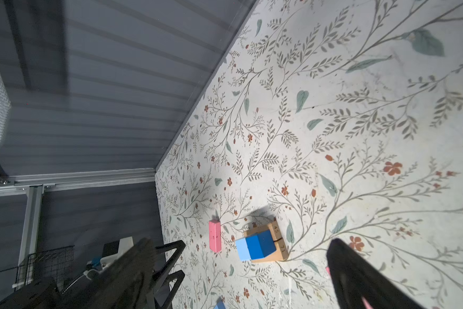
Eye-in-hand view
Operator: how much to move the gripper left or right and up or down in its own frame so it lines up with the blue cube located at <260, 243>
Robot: 3 cm to the right, 15 cm down.
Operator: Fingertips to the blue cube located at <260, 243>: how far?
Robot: ~19 cm.
